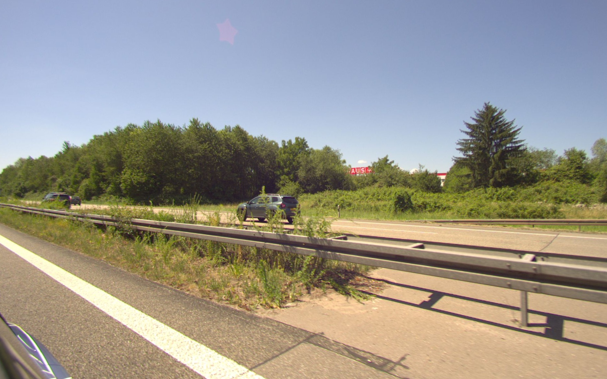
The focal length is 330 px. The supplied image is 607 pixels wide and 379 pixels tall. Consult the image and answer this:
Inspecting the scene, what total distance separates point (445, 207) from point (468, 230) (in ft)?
66.1

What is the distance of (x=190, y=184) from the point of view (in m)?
66.7

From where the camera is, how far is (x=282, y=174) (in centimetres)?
7951

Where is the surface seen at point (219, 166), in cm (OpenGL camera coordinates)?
(-1817, 481, -7032)

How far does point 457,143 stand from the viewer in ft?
178

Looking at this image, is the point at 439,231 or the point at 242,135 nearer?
the point at 439,231

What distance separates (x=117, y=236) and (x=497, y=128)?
2241 inches

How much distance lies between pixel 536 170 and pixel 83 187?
92.4 metres

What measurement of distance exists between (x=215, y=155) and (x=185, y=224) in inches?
2632

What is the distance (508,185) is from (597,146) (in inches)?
1604

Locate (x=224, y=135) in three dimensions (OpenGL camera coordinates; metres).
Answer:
(-18.10, 12.00, -74.17)

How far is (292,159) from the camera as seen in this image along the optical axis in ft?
255

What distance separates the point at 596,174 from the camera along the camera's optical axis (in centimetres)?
5039

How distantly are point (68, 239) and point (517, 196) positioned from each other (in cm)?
5196

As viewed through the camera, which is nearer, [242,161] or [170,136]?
[170,136]

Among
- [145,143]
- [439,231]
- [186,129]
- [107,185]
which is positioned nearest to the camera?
[439,231]

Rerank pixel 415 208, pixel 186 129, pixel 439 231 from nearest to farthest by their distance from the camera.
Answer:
pixel 439 231
pixel 415 208
pixel 186 129

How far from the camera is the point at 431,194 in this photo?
62.5m

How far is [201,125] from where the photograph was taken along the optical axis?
72527mm

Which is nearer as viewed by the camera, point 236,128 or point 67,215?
point 67,215

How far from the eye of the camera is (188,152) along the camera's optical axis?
6888 cm

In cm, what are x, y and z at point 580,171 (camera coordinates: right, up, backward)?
(4191, 261, -5034)

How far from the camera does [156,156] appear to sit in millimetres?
62997
